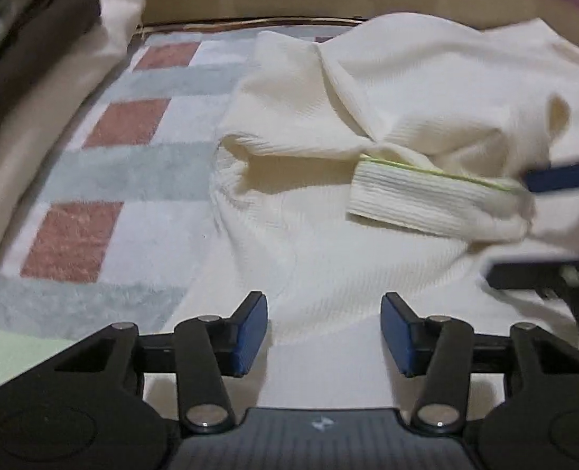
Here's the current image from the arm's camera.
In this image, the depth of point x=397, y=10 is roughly 0.44 m.
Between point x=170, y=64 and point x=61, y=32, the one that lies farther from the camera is point x=170, y=64.
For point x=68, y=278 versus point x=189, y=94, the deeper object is point x=189, y=94.
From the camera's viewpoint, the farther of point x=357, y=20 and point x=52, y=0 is point x=357, y=20.
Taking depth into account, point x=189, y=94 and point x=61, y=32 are 0.14 m apart.
